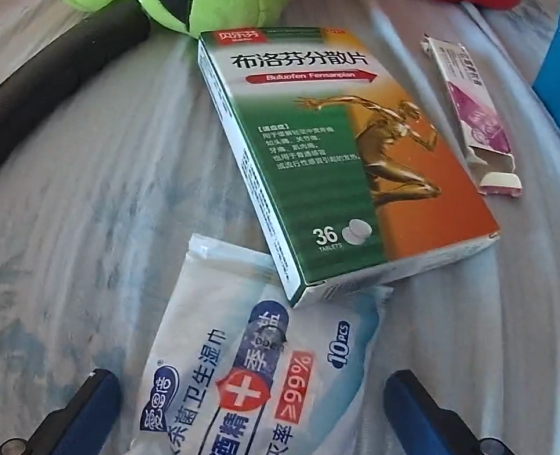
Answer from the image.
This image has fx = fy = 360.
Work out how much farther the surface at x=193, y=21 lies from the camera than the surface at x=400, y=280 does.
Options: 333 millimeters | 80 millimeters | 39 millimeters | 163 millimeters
39 millimeters

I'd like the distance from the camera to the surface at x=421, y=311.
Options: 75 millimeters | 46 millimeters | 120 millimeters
120 millimeters

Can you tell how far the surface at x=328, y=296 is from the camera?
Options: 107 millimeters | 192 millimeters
107 millimeters

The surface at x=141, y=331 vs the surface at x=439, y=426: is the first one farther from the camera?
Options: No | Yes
Yes

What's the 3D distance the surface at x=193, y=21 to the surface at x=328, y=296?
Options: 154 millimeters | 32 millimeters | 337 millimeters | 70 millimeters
154 millimeters

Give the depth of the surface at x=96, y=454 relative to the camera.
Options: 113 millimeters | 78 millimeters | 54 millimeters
78 millimeters

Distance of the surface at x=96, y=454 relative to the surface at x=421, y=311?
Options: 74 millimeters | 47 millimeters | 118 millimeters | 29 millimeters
118 millimeters

